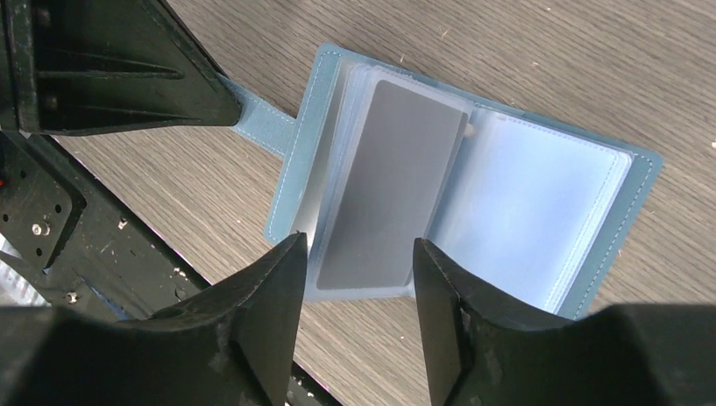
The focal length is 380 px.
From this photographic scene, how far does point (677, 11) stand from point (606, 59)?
2.9 cm

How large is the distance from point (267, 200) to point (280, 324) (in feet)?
0.395

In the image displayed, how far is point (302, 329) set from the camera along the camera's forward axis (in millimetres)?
222

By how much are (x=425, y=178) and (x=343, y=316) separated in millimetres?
100

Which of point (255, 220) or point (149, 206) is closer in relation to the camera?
point (255, 220)

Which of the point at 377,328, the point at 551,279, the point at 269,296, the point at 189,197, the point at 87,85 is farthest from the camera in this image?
the point at 189,197

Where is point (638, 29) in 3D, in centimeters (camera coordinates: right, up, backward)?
(11.6, 7.2, -15.4)

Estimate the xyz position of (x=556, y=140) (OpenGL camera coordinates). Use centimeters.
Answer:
(8.6, 2.7, -16.1)

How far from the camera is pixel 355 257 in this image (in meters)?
0.149

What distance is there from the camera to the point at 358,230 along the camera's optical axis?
0.144m

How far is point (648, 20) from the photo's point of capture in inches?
6.00

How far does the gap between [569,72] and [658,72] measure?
33 mm

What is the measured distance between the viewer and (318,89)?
0.185 m

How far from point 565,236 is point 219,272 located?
19.4cm

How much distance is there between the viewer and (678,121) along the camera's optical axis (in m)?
0.153

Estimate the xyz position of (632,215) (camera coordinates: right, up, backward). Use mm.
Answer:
(119, -5, -161)

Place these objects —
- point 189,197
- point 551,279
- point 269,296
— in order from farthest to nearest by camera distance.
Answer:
point 189,197 → point 551,279 → point 269,296

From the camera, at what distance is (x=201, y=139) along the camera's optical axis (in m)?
0.231

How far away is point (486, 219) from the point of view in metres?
0.164

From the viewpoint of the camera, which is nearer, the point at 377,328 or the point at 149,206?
the point at 377,328

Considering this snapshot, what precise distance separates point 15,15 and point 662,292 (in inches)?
9.89

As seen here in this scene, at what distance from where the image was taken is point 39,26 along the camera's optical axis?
0.397ft

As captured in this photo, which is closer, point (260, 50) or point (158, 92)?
point (158, 92)
